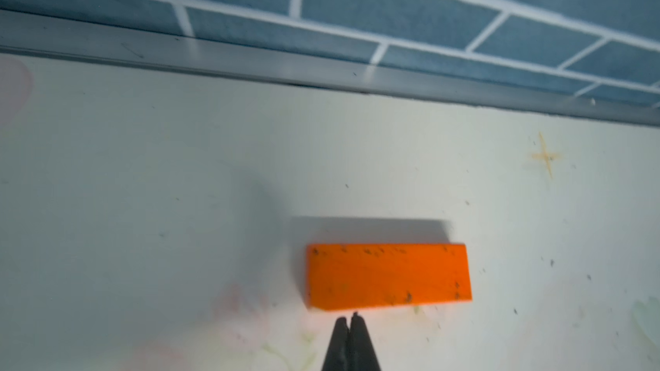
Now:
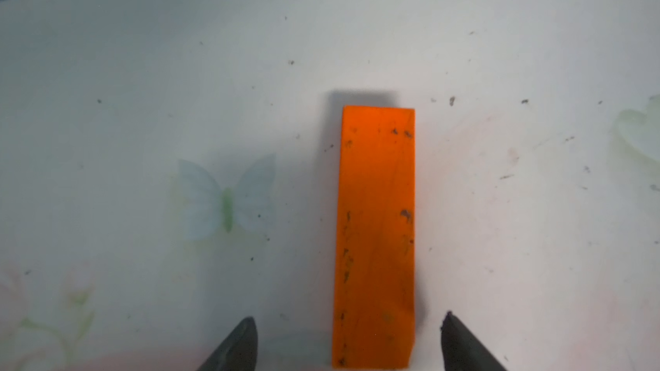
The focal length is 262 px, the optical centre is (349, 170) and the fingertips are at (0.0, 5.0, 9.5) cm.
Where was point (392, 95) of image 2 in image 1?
[519, 247]
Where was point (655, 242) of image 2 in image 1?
out of view
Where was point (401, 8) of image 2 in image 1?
[529, 190]
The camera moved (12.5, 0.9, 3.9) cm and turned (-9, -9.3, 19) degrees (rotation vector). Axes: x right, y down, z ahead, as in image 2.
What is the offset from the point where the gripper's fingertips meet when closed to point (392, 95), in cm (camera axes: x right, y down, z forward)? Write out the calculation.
In image 1: (519, 247)
Lens distortion: small
Corrected for the turn = (519, 247) rotated by (9, 9.3, -19) degrees = (594, 139)
Shift in x = 594 - 392 = 202 px
Pixels from centre = 594 - 349 = 245 px
Depth = (focal length * move right - pixels from centre * move ahead) / shift = (262 * 12.5 - 245 * 3.9) / 202 = (3275 - 955.5) / 202 = 2319.5 / 202 = 11.5 cm
Right of the camera: about 1.9 cm
Down from the camera: about -3.1 cm
Offset = (right, down, depth) - fingertips = (1.9, -3.1, 11.5) - (0.0, 5.0, 9.5) = (1.9, -8.1, 2.0) cm
Between the fingers? no
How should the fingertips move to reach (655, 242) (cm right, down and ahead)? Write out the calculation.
In image 1: out of view, so can't triangulate
Estimated depth: about 11.1 cm
Right of the camera: about 13.0 cm
Down from the camera: about 2.8 cm
Offset = (right, down, depth) - fingertips = (13.0, 2.8, 11.1) - (0.0, 5.0, 9.5) = (13.0, -2.2, 1.6) cm
Between the fingers? no
